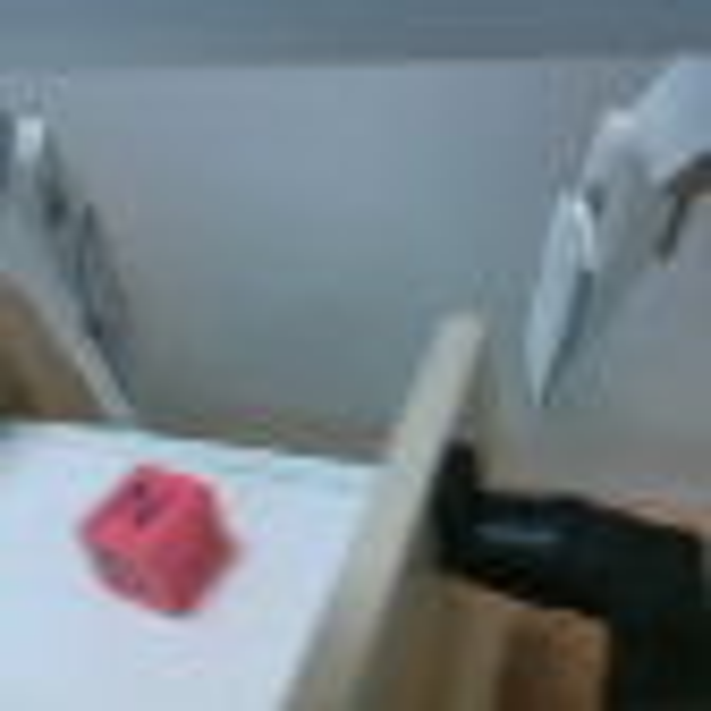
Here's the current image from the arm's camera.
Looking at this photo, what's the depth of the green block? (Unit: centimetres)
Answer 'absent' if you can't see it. absent
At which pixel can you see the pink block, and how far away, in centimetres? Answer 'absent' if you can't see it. (156, 529), 29.9 cm
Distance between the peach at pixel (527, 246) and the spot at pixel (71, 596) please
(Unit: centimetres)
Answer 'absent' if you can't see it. absent
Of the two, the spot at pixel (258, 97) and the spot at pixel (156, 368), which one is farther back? spot at pixel (156, 368)
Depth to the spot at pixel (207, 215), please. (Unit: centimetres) 46.4
